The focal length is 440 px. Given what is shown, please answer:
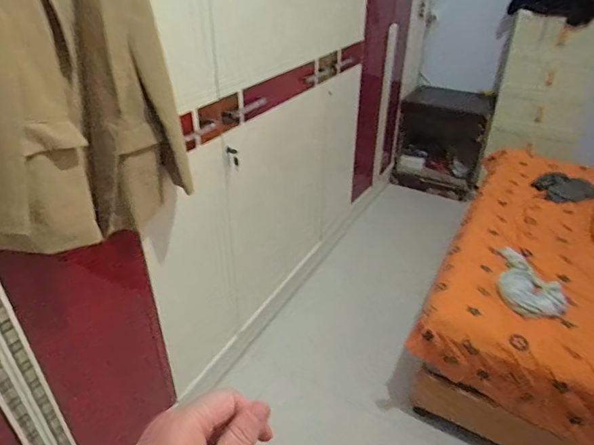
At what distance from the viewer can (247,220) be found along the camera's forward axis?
2.212 meters

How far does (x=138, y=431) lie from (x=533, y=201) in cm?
181.0

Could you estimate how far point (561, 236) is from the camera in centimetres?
171.2

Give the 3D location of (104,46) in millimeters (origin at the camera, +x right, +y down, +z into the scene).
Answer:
(-386, -353, 877)

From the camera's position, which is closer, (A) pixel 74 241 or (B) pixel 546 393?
(A) pixel 74 241

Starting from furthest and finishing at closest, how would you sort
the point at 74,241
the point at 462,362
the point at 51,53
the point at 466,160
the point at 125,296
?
the point at 466,160 > the point at 462,362 > the point at 125,296 > the point at 74,241 > the point at 51,53

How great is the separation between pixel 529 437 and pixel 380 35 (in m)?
1.940

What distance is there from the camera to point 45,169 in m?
0.803

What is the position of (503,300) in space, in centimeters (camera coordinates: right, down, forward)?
(70.6, 26.8, 149.3)

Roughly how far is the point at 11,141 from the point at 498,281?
149.5cm

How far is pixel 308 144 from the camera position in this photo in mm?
2123

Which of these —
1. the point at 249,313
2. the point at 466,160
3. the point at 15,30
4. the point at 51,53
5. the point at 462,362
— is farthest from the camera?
the point at 466,160

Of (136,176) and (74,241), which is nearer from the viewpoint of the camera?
(74,241)

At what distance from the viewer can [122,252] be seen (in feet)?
3.956

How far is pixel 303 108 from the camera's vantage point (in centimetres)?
196.5

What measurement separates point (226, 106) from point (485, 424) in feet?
4.468

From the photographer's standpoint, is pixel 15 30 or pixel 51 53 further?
pixel 51 53

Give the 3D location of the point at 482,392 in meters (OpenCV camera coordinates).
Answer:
(0.610, 0.559, 1.437)

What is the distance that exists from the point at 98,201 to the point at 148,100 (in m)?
0.264

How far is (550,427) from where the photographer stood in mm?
1334

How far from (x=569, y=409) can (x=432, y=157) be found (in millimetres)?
1781

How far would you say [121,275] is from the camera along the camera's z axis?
1246mm

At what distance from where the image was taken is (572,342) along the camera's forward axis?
1.317m
